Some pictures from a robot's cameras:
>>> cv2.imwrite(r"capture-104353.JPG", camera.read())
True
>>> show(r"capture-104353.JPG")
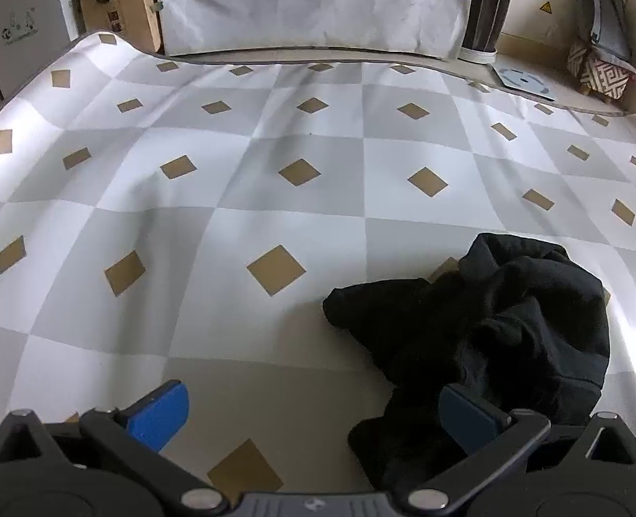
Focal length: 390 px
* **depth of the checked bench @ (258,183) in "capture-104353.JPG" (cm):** 48
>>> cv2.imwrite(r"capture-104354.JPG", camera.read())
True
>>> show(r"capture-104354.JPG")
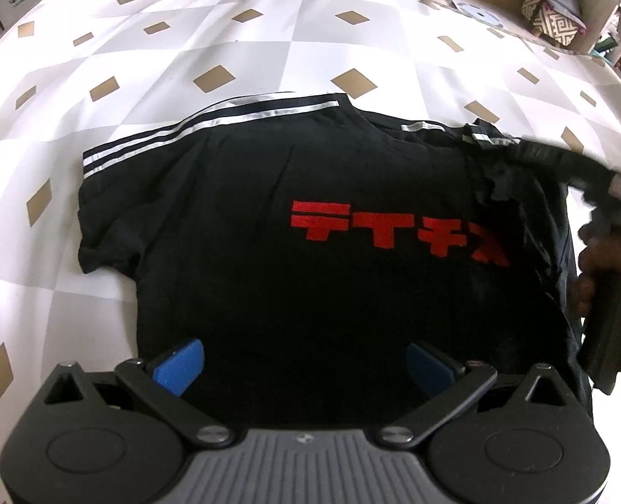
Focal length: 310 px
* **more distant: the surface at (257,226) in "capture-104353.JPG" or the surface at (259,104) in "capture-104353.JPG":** surface at (259,104) in "capture-104353.JPG"
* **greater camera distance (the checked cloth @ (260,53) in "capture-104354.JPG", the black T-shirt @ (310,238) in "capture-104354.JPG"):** checked cloth
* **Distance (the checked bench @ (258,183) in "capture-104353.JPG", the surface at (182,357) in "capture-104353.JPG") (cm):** 25
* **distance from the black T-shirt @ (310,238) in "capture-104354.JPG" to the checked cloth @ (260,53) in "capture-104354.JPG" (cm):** 29
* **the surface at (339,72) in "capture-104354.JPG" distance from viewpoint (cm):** 34
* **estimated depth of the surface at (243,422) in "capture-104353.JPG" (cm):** 27
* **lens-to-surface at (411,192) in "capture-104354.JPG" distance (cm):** 23
